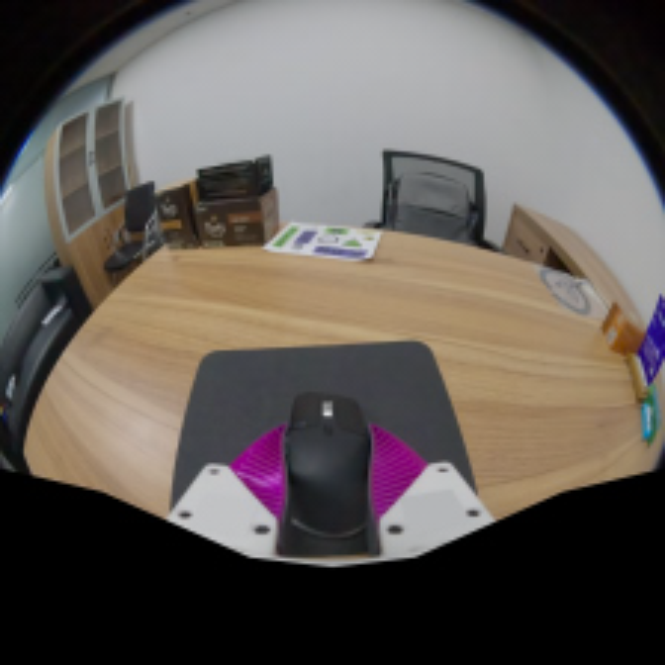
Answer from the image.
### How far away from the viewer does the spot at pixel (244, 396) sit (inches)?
About 9.3 in from the camera.

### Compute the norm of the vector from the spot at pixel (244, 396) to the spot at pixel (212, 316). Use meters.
It's about 0.145 m.

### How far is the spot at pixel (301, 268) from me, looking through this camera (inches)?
Close to 16.0 in.

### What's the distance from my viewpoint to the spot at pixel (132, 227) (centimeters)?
It's 159.1 cm away.

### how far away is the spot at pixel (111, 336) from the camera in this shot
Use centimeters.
It's roughly 29.5 cm from the lens.

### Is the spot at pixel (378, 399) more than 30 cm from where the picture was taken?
No.

